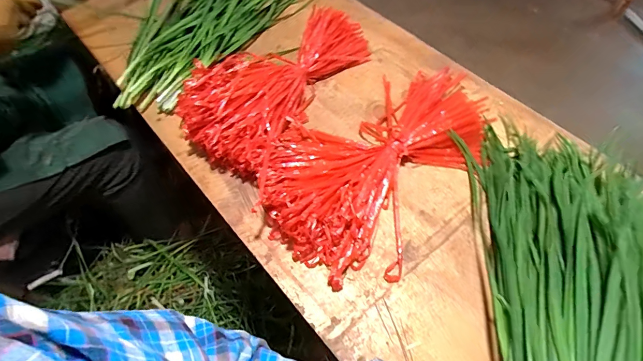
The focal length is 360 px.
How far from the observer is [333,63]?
0.578m

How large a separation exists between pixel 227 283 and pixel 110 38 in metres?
0.602

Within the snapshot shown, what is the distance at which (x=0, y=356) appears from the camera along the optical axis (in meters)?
0.155

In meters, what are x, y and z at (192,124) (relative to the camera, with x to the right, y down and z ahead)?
(-0.173, -0.075, 0.478)

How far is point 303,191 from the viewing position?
16.91 inches

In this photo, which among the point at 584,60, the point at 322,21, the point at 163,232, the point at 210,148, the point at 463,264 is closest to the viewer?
the point at 463,264

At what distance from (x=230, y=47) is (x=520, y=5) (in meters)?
1.727

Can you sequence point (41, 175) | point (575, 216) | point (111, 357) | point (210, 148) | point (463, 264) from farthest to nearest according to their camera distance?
point (41, 175) → point (210, 148) → point (463, 264) → point (575, 216) → point (111, 357)

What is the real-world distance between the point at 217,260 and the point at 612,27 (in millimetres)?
1783

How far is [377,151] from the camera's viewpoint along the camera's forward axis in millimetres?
476

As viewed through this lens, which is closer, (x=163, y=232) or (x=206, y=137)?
(x=206, y=137)

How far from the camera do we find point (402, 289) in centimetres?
41.4

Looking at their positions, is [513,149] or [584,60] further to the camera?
[584,60]

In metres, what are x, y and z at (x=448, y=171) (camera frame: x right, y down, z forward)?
(0.175, -0.012, 0.493)

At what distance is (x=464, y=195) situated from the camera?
0.472 metres

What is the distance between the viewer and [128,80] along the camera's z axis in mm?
574

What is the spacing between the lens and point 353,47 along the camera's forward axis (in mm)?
593

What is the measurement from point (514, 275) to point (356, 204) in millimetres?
184

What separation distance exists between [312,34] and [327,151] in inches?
8.69

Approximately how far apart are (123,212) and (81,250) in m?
0.154

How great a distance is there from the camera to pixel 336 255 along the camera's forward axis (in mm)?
427

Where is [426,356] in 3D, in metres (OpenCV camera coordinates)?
(0.112, 0.188, 0.381)

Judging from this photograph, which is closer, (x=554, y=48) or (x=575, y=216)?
(x=575, y=216)
